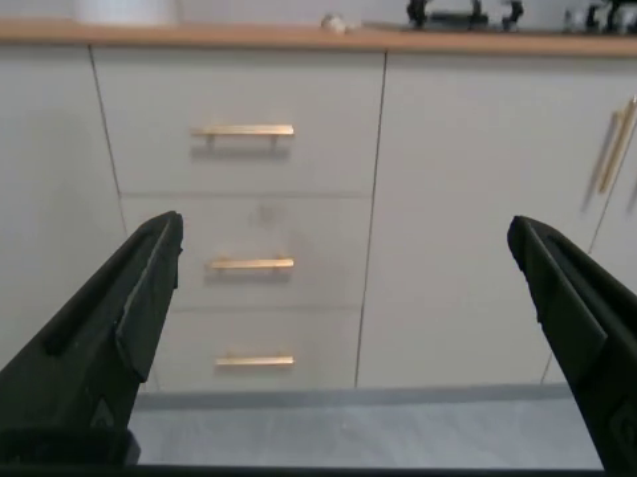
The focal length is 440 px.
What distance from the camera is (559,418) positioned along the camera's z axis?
97.9 cm

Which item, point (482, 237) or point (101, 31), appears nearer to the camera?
point (101, 31)

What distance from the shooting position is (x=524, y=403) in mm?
1012

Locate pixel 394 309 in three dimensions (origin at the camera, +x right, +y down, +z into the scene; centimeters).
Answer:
(15.1, 14.2, 86.0)

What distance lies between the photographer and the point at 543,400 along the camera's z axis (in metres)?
1.018

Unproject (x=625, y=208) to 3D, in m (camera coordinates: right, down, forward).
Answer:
(0.565, -0.055, 0.790)

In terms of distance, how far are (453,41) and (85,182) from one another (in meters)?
0.588

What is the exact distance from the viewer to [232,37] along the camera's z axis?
1.881ft

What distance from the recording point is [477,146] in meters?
0.703

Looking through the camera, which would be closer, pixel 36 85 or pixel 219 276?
pixel 36 85

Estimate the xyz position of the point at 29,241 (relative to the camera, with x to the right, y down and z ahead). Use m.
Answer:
(-0.484, 0.006, 0.717)

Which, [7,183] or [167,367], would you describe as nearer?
[7,183]

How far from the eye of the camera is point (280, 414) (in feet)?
3.197

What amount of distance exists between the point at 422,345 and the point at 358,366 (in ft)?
0.472

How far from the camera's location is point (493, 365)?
0.986 meters

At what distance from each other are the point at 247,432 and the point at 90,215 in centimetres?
56.1

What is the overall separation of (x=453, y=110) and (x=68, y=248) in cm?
66.9

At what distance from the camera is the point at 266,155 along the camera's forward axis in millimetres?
675

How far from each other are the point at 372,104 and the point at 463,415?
0.735m

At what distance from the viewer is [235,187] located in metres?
0.696

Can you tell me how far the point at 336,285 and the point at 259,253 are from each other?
0.159m
